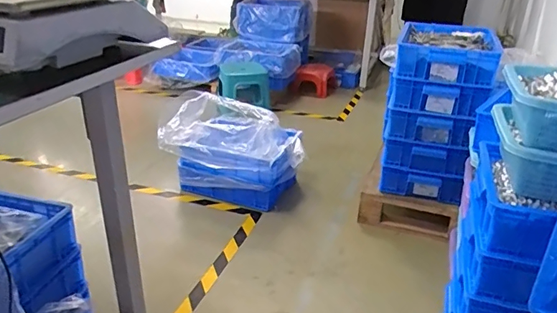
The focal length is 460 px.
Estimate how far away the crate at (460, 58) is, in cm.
157.8
